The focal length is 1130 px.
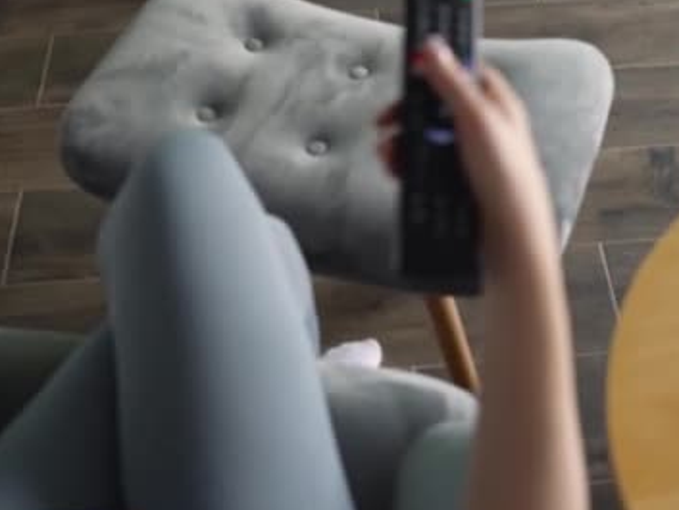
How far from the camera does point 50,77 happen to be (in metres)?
1.81

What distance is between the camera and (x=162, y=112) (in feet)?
3.70

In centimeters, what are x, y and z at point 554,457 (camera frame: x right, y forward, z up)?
(12, 60, -11)

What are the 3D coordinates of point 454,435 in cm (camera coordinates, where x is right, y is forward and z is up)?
(8, 82, -13)

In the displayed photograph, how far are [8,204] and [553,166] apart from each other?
2.97ft

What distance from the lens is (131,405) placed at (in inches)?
29.3

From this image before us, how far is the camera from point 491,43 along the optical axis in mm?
1158

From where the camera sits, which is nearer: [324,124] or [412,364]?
[324,124]

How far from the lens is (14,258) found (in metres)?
1.58

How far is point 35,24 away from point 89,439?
1.25 metres

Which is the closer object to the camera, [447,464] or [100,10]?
[447,464]

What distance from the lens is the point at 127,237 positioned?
826mm

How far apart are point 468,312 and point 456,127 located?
0.90 m

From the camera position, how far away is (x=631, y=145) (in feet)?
5.34

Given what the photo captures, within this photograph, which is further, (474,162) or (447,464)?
(447,464)

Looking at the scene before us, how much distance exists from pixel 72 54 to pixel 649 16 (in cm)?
93

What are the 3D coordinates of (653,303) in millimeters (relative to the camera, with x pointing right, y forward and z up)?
(246, 870, -38)

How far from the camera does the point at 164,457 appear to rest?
725mm

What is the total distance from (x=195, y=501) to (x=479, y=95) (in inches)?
13.0

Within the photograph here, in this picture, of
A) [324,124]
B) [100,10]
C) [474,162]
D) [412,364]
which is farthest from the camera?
[100,10]

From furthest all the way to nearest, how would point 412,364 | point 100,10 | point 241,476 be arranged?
1. point 100,10
2. point 412,364
3. point 241,476

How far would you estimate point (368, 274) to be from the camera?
3.39ft

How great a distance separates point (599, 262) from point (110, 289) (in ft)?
2.74
